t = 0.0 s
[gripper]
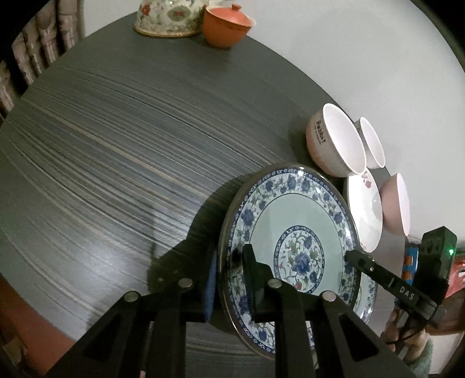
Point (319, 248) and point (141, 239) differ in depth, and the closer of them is point (141, 239).
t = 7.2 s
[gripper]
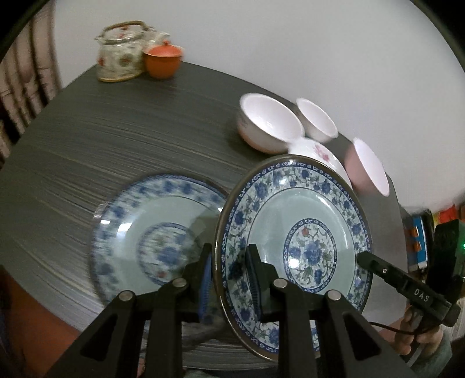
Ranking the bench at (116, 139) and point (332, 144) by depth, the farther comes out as point (332, 144).
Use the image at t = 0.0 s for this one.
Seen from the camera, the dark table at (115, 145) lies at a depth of 16.1 centimeters.
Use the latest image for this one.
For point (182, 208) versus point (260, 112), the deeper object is point (260, 112).
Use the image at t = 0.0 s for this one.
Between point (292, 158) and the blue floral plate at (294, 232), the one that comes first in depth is the blue floral plate at (294, 232).
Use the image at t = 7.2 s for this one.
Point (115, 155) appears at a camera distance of 21.7 centimeters.
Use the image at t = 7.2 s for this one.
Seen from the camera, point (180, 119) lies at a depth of 28.4 centimeters.
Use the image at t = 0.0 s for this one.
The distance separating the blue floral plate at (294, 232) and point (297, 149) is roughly 15.4 centimeters.
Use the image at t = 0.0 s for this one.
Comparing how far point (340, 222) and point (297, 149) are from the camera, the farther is point (297, 149).
